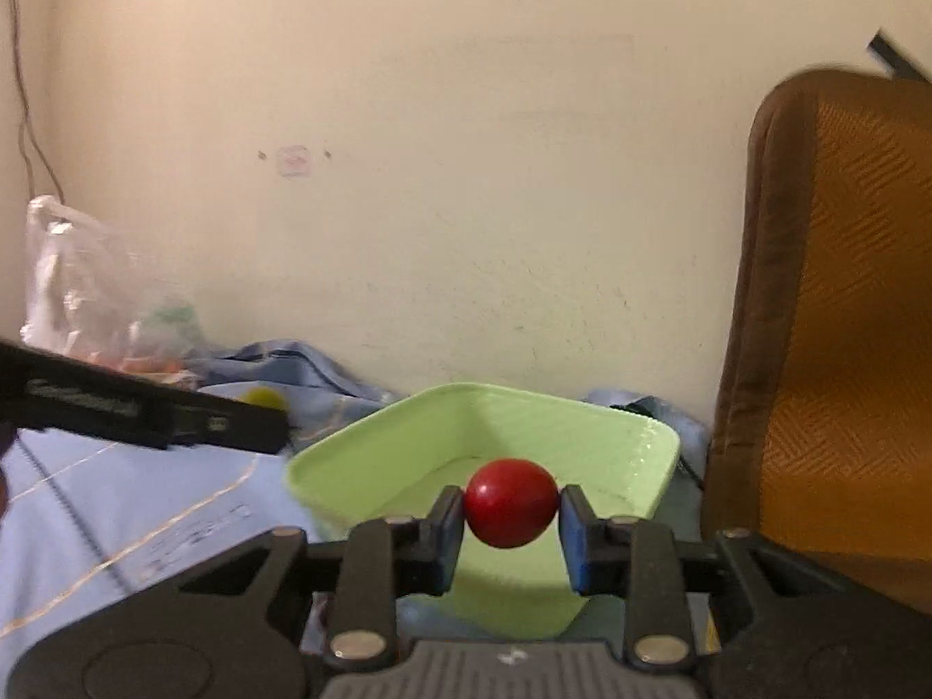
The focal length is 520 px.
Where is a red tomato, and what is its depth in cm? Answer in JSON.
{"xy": [512, 498], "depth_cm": 13.4}
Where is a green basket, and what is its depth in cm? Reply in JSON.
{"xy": [392, 461], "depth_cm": 31.6}
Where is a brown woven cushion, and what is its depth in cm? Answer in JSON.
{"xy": [894, 436], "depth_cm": 27.1}
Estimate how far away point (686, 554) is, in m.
0.087
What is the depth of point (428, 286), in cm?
38.6
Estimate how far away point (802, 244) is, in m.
0.258
